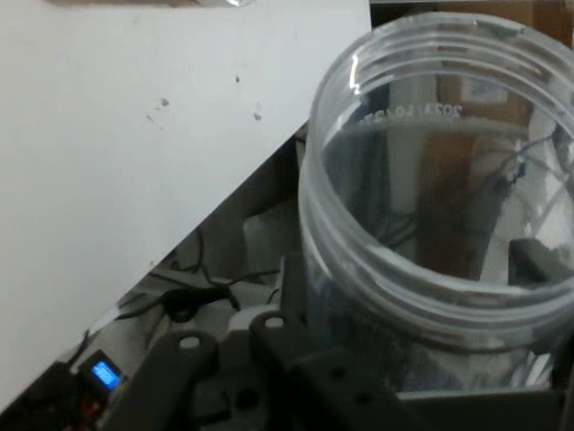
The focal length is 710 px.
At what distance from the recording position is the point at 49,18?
409mm

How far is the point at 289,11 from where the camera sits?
0.656m

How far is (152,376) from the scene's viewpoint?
0.126 metres

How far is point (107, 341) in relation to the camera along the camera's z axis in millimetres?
894

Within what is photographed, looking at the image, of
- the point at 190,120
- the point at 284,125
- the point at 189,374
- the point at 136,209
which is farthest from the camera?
the point at 284,125

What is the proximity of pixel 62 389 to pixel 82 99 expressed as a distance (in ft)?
1.498

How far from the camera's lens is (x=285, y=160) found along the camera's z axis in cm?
170.4

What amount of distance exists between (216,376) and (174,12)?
41.7 centimetres

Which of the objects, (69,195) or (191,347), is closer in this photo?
(191,347)

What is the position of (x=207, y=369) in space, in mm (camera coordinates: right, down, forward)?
(-15, 29, 134)

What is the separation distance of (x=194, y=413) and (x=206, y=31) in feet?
1.490

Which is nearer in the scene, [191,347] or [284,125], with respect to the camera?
[191,347]

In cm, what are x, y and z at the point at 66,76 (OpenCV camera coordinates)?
(-13.1, -8.2, 42.4)

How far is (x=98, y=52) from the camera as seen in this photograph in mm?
445

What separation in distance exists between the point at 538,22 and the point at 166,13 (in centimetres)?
91.0

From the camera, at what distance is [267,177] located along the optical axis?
167.9 centimetres

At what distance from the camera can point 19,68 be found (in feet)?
1.295

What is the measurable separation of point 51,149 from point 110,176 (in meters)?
0.054

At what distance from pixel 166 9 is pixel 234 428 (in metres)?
0.418

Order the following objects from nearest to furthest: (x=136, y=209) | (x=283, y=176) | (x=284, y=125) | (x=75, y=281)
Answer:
(x=75, y=281)
(x=136, y=209)
(x=284, y=125)
(x=283, y=176)

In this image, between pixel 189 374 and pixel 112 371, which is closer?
pixel 189 374

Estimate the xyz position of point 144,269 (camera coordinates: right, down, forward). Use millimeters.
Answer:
(-101, 38, 511)

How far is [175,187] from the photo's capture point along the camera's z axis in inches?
20.89
